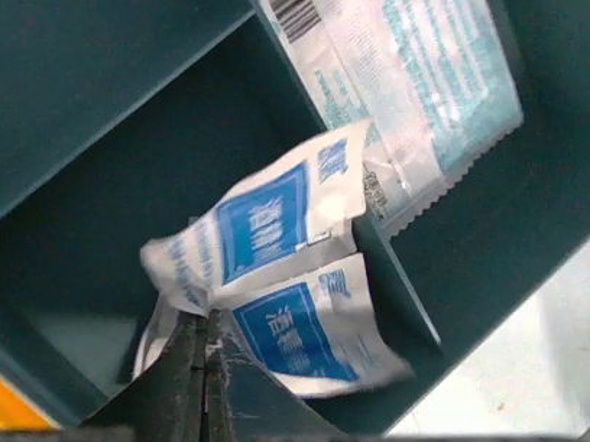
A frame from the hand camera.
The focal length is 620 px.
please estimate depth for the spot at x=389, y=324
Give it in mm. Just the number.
170
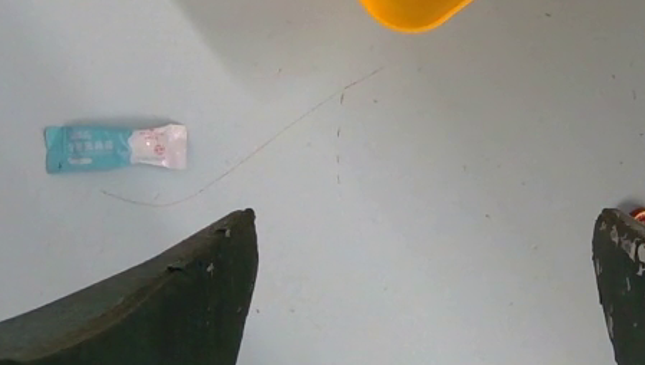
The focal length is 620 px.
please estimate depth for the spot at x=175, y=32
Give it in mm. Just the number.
350
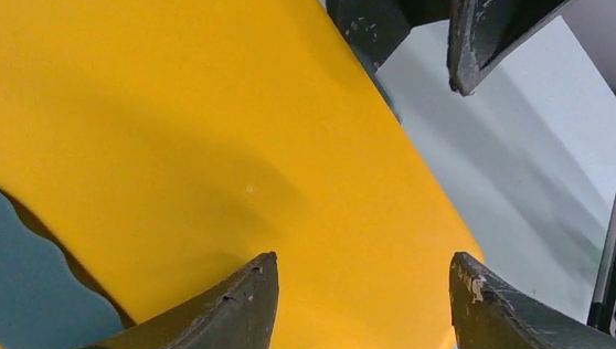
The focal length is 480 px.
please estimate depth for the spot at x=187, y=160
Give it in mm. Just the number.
149
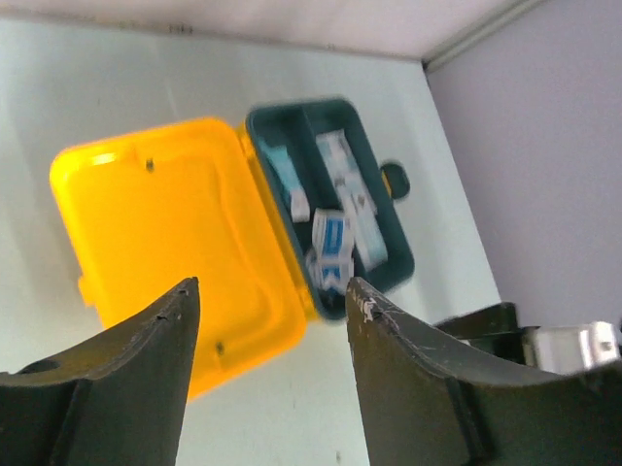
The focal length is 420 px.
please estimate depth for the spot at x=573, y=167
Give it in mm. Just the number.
756
